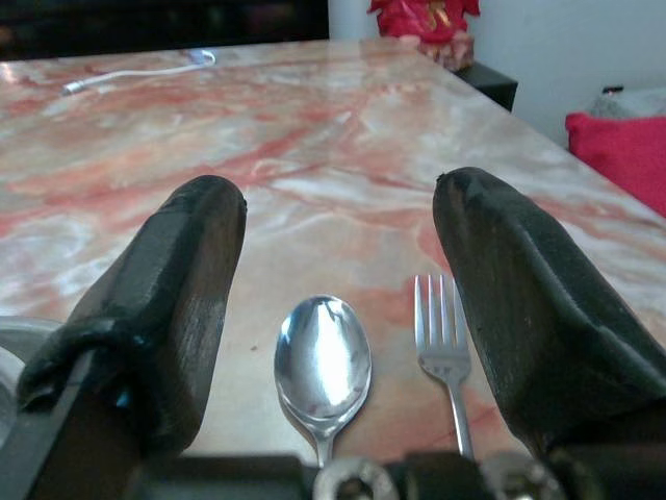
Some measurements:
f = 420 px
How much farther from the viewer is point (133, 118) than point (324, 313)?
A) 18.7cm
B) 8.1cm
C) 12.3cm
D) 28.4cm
D
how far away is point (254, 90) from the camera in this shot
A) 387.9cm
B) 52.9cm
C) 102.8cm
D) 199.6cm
B
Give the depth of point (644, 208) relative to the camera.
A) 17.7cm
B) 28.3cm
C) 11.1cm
B
